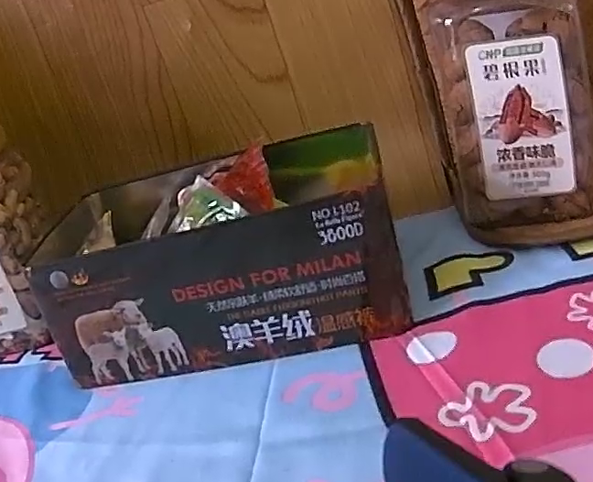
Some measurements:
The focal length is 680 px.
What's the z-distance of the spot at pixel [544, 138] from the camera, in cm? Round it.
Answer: ~39 centimeters
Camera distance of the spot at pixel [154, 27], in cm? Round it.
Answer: ~48 centimeters
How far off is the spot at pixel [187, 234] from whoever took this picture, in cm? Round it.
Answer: ~34 centimeters
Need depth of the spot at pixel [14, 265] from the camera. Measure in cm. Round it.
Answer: ~43 centimeters
